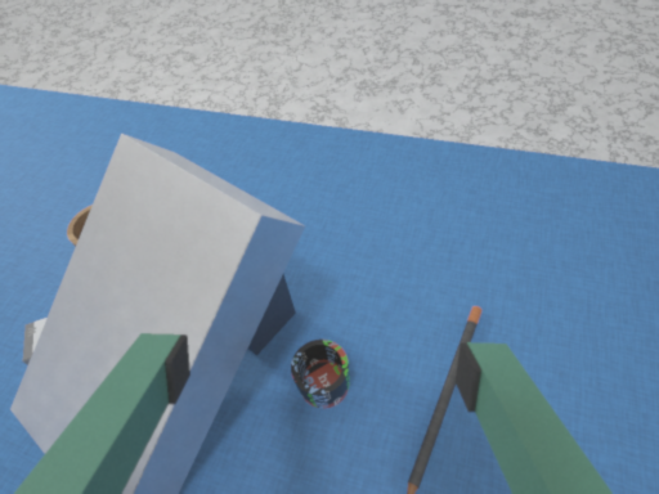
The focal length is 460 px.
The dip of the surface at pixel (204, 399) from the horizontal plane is 90 degrees.
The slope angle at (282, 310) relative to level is 90 degrees.
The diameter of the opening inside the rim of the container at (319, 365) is 3 centimeters.
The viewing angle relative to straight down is 38 degrees.
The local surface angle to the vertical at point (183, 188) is 52 degrees.
